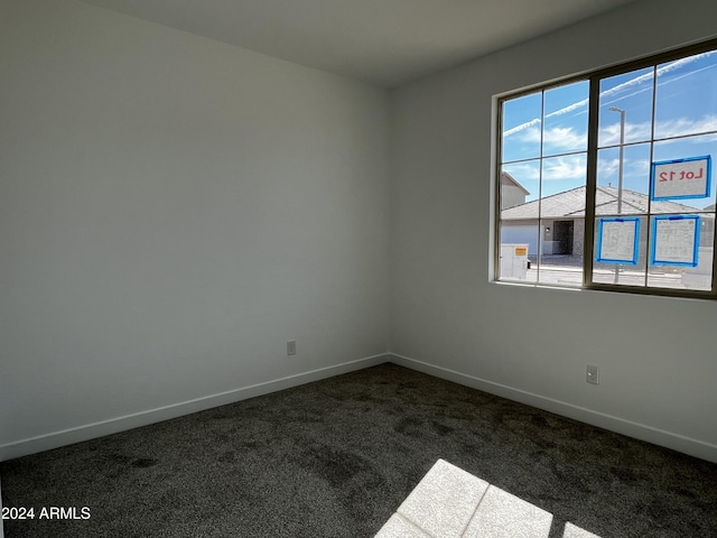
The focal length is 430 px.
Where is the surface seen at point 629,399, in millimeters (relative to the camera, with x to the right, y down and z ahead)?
(1787, 862, 2822)

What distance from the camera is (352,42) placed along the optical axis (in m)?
3.23

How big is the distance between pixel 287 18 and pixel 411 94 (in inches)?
63.1

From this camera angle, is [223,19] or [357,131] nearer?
[223,19]

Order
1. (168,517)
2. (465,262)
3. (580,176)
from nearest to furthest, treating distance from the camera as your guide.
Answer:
(168,517), (580,176), (465,262)

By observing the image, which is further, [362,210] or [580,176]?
[362,210]

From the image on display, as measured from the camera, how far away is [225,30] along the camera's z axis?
10.00ft

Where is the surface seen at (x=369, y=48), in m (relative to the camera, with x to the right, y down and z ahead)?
(0.08, -1.73, 3.35)

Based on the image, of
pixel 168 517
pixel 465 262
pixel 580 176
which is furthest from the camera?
pixel 465 262

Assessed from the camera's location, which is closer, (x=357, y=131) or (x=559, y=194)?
(x=559, y=194)

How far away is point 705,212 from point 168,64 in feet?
11.8

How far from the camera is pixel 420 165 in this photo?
4.07 meters

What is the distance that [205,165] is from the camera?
3230 mm

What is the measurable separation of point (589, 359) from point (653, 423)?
51 cm

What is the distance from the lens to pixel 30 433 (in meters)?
2.64

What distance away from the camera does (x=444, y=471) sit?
2.42m

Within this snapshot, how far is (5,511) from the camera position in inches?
80.8

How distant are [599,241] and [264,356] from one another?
272cm

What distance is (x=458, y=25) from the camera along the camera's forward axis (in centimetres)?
296

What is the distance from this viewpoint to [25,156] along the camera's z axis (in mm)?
2559

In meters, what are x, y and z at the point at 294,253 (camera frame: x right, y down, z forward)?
(-0.57, -0.13, 3.76)

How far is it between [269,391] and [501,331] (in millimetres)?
2015

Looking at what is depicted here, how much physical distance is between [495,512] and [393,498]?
19.6 inches
